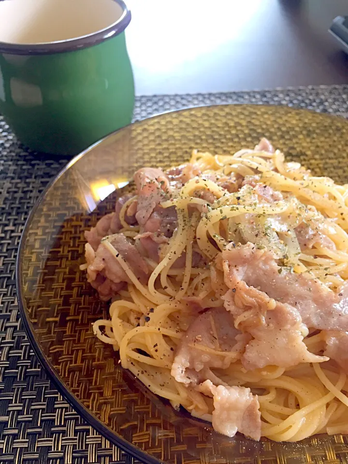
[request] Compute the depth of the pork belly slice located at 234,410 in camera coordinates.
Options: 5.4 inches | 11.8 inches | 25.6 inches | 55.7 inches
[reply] 11.8 inches
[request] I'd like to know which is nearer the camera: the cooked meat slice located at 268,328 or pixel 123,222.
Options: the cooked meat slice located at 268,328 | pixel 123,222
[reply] the cooked meat slice located at 268,328
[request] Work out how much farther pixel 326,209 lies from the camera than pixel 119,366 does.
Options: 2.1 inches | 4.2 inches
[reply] 2.1 inches
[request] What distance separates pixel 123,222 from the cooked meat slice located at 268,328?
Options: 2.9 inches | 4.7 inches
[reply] 4.7 inches
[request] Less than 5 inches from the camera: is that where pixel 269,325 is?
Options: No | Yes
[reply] No
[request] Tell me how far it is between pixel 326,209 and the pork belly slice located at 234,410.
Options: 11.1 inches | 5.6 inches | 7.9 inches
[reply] 5.6 inches
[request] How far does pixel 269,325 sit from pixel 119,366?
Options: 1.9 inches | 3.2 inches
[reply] 3.2 inches
